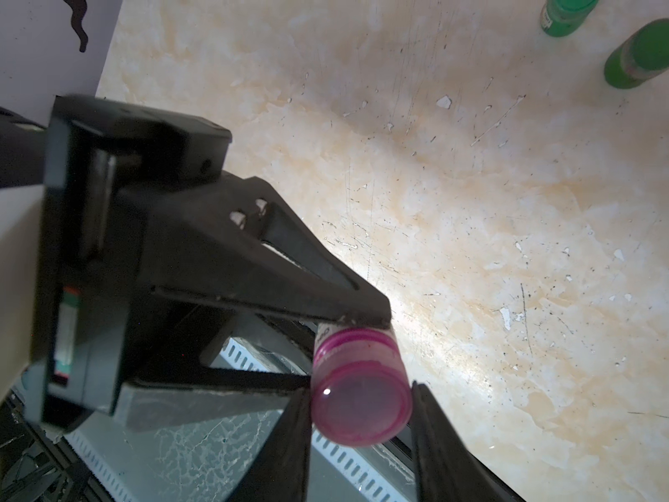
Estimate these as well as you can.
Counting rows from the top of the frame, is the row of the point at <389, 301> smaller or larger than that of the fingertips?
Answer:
The row number is smaller for the point at <389, 301>.
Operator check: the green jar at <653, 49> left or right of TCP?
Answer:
It's right for the green jar at <653, 49>.
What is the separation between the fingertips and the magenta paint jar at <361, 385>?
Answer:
roughly 10 millimetres
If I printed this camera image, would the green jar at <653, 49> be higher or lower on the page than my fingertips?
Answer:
In the camera image, the green jar at <653, 49> appears higher than the fingertips.
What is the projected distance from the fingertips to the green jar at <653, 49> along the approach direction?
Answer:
172 millimetres from the fingertips.
